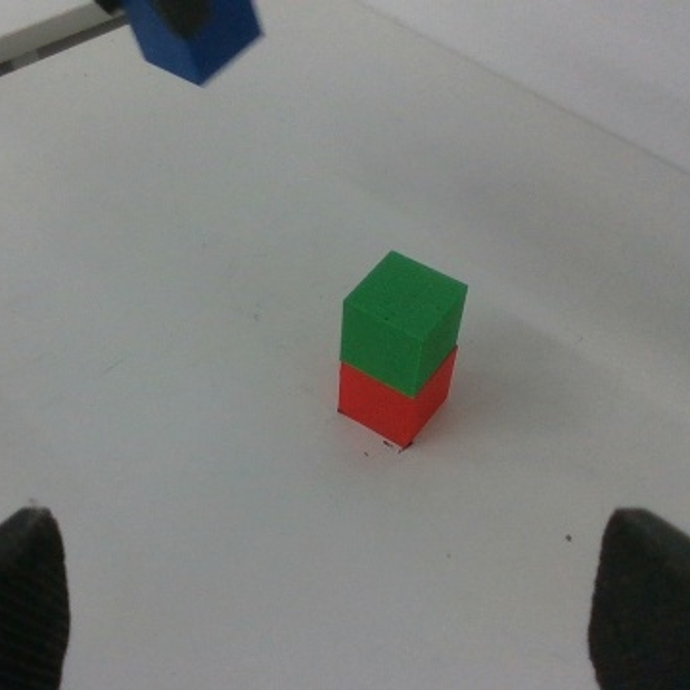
object width the green cube (mm) ... 65
the green cube distance from viewpoint (mm) ... 461
